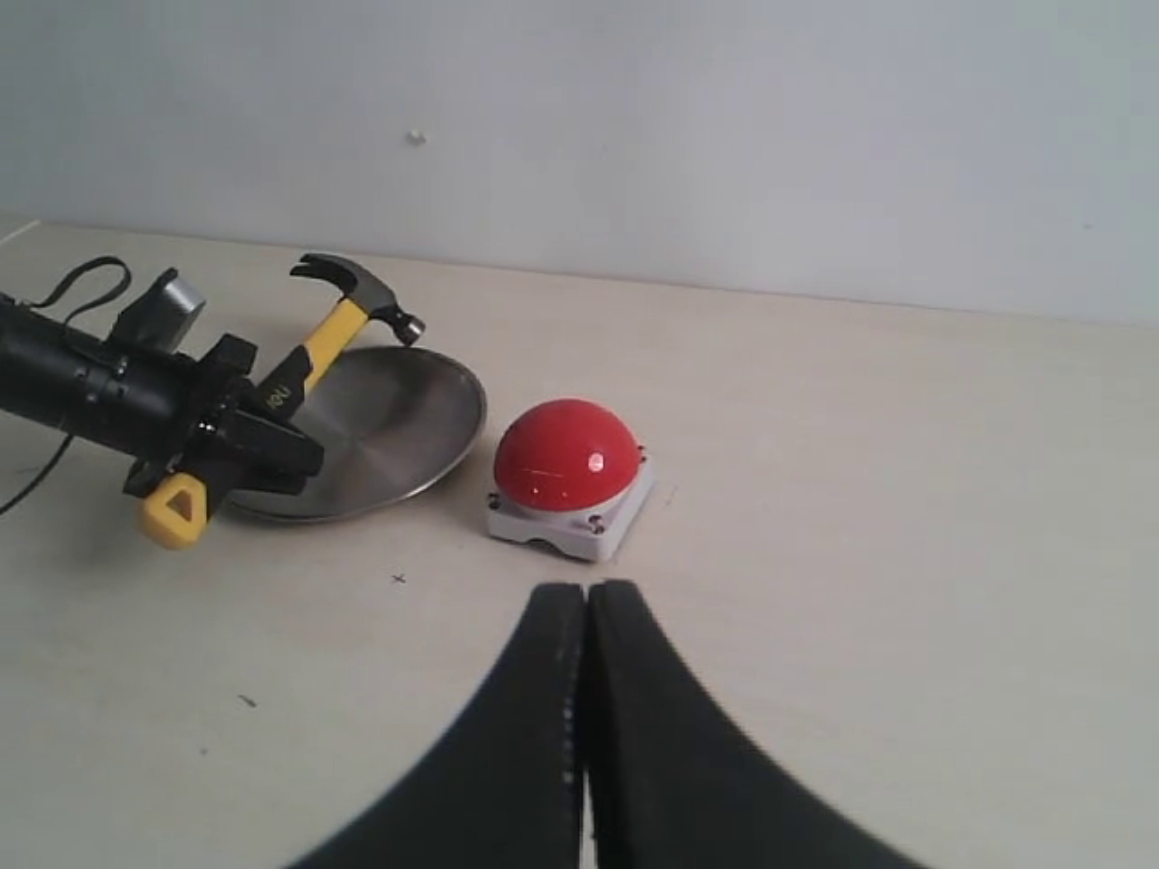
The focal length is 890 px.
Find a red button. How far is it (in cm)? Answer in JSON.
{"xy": [565, 457], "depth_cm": 52.8}
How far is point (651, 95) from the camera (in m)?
0.718
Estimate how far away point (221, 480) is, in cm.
49.5
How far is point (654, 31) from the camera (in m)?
0.685
